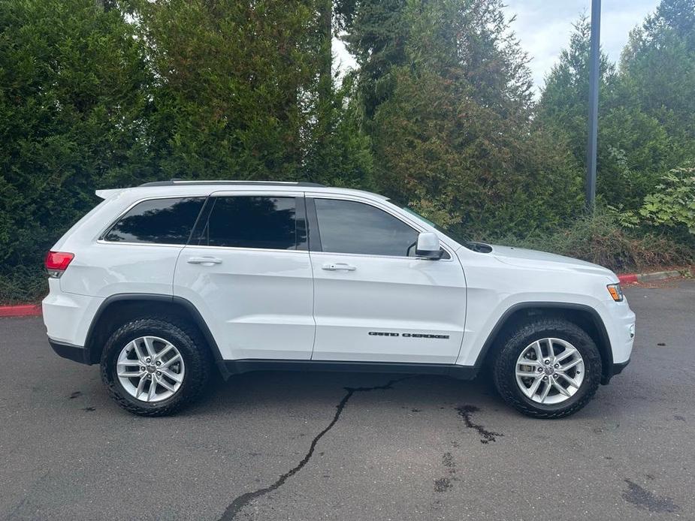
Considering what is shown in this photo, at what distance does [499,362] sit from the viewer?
4254mm

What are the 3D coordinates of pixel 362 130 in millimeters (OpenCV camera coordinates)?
(358, -3107, 13312)

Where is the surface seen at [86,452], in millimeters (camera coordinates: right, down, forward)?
(-1749, 1287, 3746)

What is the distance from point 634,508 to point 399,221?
242 cm

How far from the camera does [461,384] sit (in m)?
5.05

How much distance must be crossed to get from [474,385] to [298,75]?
5849 millimetres

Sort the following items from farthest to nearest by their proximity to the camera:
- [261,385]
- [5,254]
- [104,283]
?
1. [5,254]
2. [261,385]
3. [104,283]

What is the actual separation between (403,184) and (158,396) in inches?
291

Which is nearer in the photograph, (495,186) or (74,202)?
(74,202)

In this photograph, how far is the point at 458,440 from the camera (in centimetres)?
394

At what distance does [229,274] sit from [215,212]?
54 centimetres

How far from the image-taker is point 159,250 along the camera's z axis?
14.0 feet

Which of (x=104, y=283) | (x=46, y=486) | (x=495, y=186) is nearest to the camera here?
(x=46, y=486)

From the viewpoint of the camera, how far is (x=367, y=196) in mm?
4461

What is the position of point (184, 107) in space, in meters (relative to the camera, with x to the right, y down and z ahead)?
(-2.50, -2.34, 8.55)

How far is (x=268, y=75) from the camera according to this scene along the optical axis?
342 inches

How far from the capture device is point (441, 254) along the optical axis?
13.9ft

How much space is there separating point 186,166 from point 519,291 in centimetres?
604

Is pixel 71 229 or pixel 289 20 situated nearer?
pixel 71 229

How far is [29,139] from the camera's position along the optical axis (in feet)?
25.9

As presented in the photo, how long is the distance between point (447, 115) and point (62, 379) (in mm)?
7941

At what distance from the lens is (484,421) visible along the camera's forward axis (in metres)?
4.24

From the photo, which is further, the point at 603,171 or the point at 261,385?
the point at 603,171
